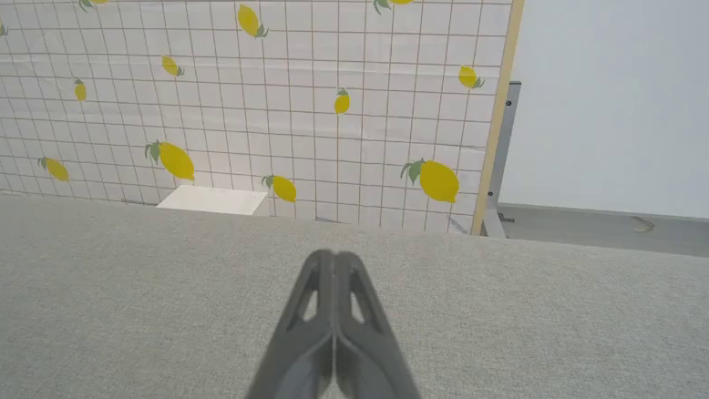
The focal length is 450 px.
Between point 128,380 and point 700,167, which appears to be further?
point 700,167

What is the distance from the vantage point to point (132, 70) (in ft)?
3.091

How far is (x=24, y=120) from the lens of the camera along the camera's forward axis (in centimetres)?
104.1

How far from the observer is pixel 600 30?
0.950 meters

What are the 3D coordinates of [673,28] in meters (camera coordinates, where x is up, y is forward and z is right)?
(0.334, 0.932, 0.623)

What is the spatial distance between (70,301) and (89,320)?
1.36 inches

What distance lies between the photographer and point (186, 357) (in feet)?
0.933

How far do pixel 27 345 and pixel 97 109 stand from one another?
0.855m

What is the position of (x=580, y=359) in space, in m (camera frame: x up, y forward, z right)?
(-0.105, 0.302, 0.148)

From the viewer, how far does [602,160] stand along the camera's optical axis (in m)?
1.067

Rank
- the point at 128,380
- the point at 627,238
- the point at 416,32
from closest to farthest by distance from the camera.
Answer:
the point at 128,380 < the point at 416,32 < the point at 627,238

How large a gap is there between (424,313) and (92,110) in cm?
97.7

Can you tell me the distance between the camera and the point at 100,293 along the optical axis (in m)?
0.341

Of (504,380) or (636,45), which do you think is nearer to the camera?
(504,380)

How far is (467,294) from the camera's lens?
0.361 m

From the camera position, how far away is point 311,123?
0.937m

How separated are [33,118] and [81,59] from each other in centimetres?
23.0

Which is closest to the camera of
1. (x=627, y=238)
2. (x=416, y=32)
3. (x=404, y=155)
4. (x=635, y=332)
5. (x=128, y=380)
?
(x=128, y=380)

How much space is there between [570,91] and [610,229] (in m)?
0.367

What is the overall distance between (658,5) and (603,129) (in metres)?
0.255

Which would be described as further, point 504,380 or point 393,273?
point 393,273

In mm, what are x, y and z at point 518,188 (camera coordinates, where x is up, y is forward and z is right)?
(26, 1126, 397)

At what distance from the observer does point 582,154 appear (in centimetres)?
106.7
